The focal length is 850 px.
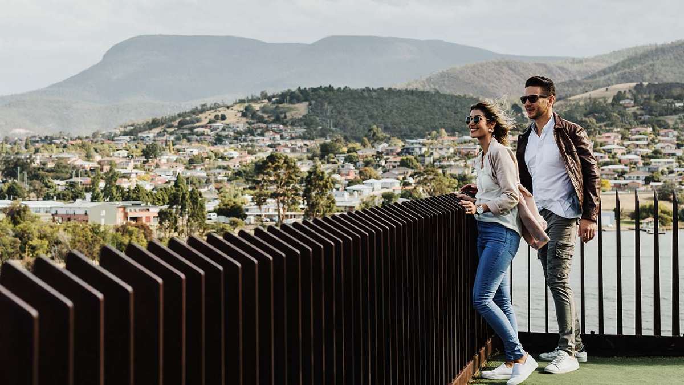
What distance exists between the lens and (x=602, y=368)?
4.32m

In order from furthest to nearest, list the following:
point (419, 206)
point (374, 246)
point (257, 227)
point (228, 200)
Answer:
point (228, 200), point (419, 206), point (374, 246), point (257, 227)

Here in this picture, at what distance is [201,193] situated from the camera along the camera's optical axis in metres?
68.1

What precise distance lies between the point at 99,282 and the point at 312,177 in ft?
206

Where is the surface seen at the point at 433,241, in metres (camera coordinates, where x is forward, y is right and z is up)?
(3.46, 0.37, -0.20)

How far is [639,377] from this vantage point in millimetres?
4148

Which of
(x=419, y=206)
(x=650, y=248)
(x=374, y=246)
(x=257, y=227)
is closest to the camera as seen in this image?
(x=257, y=227)

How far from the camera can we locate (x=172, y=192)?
219ft

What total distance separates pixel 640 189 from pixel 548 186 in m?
59.5

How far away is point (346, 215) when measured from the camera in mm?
2748

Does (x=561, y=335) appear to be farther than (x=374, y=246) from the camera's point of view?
Yes

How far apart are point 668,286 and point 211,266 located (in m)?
30.8

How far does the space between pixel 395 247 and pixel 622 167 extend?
68.6 metres

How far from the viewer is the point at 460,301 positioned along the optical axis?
395 centimetres

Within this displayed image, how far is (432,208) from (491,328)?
133 cm

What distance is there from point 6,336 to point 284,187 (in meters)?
64.8

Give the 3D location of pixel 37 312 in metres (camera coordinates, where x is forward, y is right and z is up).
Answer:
(1.20, -0.43, -0.17)

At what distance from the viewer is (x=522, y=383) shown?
3.97m

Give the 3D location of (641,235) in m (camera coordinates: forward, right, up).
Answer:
(54.94, 19.41, -2.81)

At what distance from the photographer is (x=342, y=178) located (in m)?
75.8

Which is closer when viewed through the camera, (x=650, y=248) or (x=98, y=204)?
(x=650, y=248)

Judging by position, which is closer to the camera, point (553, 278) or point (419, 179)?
point (553, 278)

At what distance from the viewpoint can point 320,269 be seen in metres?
2.22
